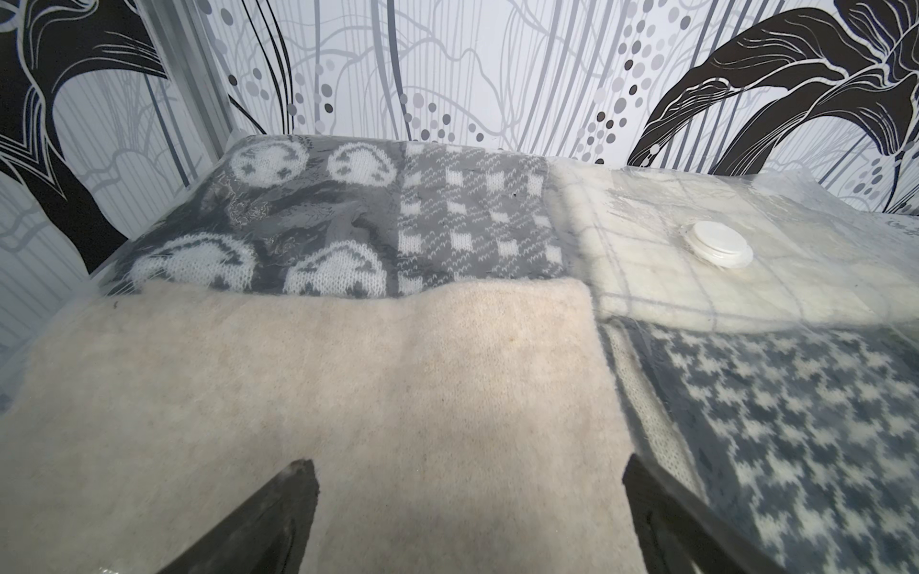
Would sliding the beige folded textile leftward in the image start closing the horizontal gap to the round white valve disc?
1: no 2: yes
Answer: 1
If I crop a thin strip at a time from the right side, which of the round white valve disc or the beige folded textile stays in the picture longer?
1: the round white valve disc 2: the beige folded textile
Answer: 2
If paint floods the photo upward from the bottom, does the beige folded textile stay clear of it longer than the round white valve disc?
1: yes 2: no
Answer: 2
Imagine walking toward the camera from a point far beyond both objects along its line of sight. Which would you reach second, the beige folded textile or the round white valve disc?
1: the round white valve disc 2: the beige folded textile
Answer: 2
